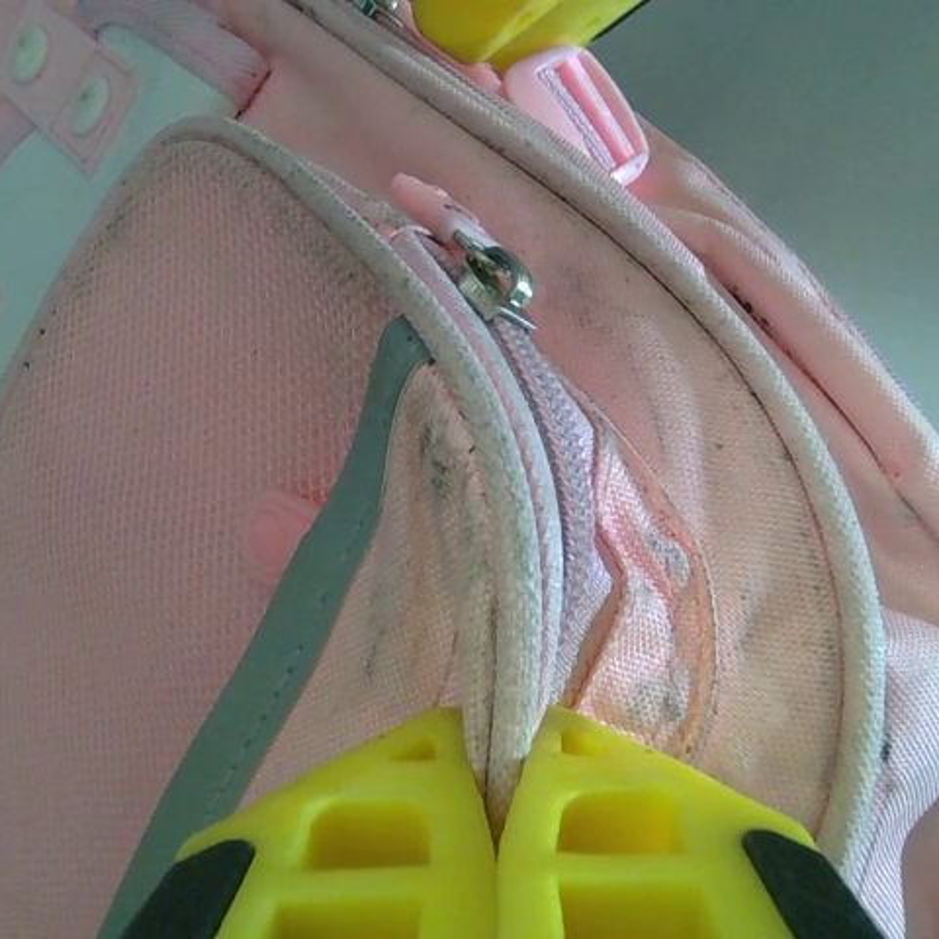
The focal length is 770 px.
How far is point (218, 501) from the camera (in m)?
0.13
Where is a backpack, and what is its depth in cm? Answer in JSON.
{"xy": [331, 382], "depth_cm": 12.1}
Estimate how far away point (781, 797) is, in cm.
11.2
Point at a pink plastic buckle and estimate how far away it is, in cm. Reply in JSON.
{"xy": [560, 87], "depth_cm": 16.8}
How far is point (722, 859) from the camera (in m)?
0.06
